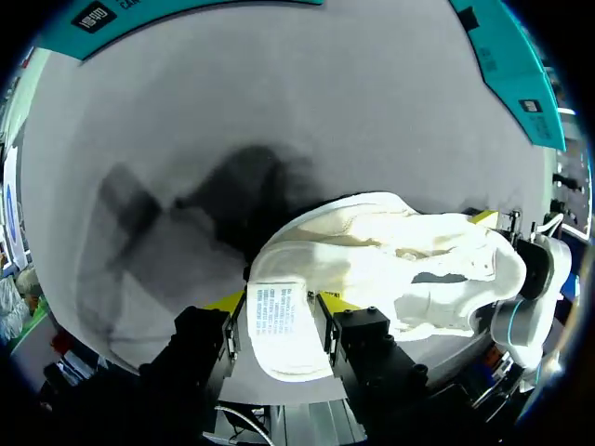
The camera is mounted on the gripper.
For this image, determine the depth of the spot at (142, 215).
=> 15.6 centimeters.
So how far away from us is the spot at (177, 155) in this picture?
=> 14.6 centimeters.
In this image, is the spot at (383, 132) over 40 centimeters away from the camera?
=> No.
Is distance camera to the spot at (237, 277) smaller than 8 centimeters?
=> No.
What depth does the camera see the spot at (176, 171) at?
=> 14.9 centimeters.
